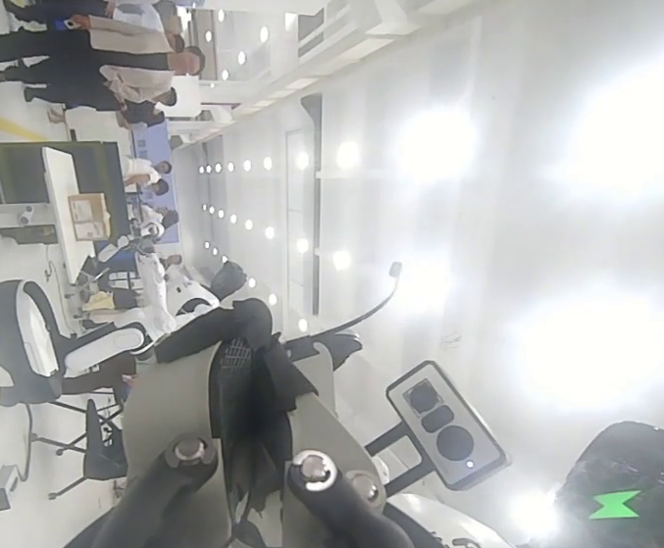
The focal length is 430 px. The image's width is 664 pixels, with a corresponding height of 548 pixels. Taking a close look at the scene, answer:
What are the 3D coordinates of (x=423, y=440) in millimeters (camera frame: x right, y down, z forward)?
(48, 93, 235)

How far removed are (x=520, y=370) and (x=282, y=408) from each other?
470.3 centimetres

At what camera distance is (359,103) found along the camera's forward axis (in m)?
6.065

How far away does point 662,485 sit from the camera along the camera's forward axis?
53.0 cm

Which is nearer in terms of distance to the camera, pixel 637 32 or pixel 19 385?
pixel 19 385

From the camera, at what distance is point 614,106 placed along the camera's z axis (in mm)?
4030

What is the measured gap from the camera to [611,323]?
3883 millimetres

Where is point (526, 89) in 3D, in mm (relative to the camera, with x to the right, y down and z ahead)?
(1607, -1502, 4549)

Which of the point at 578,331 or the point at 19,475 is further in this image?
the point at 578,331

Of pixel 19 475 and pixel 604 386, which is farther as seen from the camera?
pixel 604 386

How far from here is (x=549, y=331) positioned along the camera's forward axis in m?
4.208

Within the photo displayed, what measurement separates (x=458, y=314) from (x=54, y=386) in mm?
3929

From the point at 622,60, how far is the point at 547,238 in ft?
4.327

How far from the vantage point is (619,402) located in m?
3.793

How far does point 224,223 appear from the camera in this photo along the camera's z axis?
6897mm

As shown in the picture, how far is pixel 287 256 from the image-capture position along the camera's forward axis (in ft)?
23.129

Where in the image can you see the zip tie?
[359, 315]

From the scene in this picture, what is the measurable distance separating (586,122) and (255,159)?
14.542 feet
